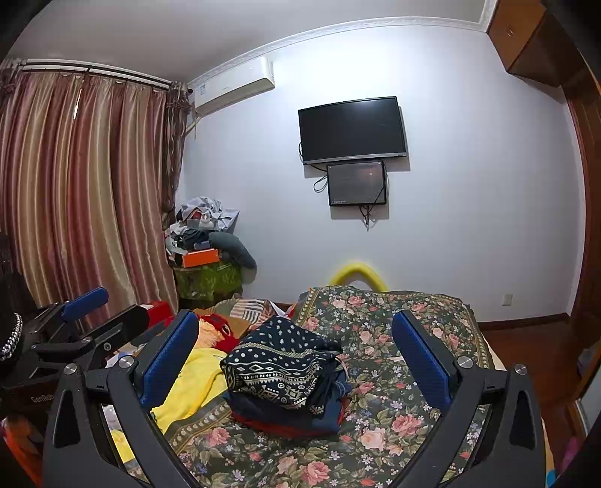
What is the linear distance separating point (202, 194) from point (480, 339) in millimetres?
2342

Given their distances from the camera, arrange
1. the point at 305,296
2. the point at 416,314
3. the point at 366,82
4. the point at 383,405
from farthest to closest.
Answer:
1. the point at 366,82
2. the point at 305,296
3. the point at 416,314
4. the point at 383,405

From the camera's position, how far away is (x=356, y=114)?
4.463 feet

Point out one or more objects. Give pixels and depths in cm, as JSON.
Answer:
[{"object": "yellow cloth", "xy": [195, 379], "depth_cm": 50.2}]

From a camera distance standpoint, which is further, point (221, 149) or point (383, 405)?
point (221, 149)

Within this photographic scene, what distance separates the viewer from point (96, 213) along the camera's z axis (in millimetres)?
1254

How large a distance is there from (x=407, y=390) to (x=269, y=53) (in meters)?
2.422

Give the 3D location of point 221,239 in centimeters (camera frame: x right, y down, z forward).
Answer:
(-55.6, -6.3, 172.5)

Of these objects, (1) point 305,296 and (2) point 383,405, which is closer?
(2) point 383,405

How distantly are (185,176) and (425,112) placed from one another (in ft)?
7.453

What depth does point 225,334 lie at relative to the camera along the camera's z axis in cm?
79.6

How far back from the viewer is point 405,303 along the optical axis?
84.3 cm

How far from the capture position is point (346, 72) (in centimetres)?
135.6

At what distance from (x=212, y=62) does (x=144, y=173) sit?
4.192 feet

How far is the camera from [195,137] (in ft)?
6.680

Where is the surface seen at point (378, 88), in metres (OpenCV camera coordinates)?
(0.617, -1.151, 1.301)

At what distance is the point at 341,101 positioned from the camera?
137.9 centimetres

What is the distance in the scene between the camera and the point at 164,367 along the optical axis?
0.291 feet
